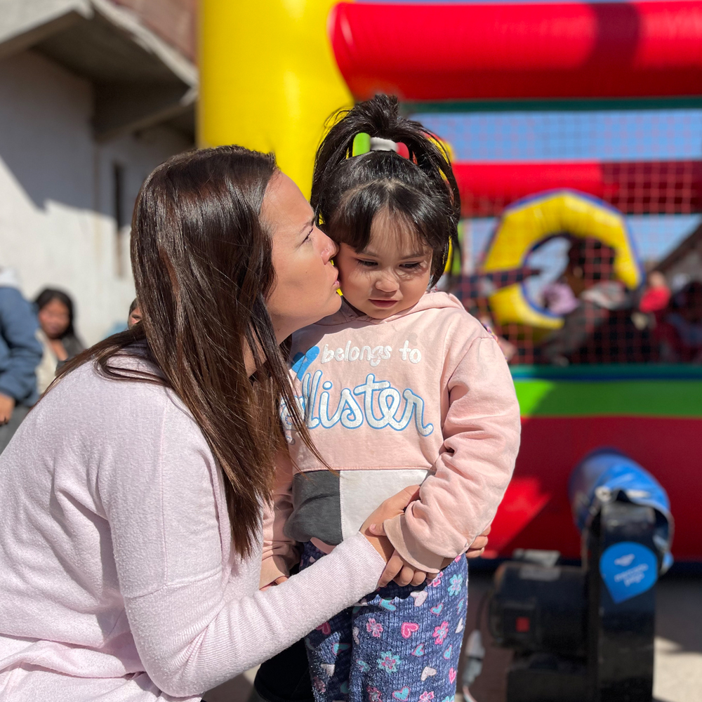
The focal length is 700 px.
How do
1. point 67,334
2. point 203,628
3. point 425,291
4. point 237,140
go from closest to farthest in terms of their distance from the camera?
1. point 203,628
2. point 425,291
3. point 237,140
4. point 67,334

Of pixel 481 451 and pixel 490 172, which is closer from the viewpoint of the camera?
pixel 481 451

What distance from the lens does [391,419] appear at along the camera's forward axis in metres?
1.34

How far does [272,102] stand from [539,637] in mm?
2304

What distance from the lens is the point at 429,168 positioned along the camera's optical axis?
1.52 m

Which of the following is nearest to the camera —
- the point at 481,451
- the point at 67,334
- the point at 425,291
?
the point at 481,451

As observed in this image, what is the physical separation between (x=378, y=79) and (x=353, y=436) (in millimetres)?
2211

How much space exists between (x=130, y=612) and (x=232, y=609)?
0.15 meters

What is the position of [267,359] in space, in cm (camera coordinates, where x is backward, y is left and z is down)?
(-119, 14, 1)

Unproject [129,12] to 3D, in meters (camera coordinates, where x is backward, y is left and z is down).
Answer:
(-8.56, 2.72, -4.15)

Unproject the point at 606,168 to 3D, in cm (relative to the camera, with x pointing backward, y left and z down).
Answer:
(-480, -176, -126)

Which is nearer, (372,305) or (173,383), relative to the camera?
(173,383)

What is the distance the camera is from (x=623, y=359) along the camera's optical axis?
3816 mm

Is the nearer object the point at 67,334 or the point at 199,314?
the point at 199,314

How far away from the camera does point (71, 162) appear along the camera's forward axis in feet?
31.0

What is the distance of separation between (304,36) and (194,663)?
2606 millimetres

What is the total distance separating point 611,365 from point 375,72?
1.78 m

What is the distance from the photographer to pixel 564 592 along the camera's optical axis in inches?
93.7

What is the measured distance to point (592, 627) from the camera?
2.28m

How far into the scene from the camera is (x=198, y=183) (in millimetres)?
1095

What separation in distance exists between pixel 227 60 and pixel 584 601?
2.55 meters

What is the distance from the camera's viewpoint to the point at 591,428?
10.9 feet

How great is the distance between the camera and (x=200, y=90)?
123 inches
